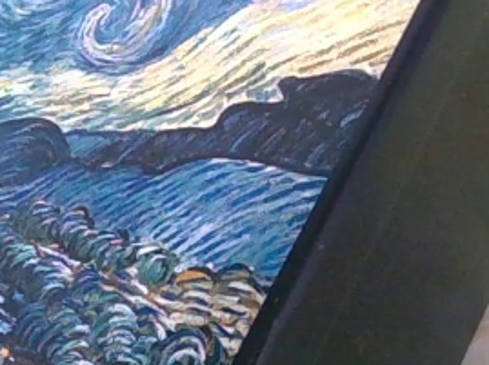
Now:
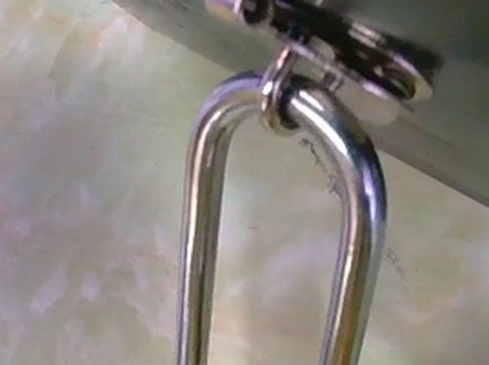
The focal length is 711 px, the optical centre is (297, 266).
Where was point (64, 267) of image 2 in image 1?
out of view
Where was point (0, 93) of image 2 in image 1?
out of view
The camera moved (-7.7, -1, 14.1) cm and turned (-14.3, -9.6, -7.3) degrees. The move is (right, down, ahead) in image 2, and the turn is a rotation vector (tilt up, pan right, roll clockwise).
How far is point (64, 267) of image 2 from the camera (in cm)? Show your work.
Same point in image 1: out of view, so can't triangulate
Depth ≈ 17.0 cm
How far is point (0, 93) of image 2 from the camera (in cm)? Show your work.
Same point in image 1: out of view, so can't triangulate
Depth ≈ 20.7 cm
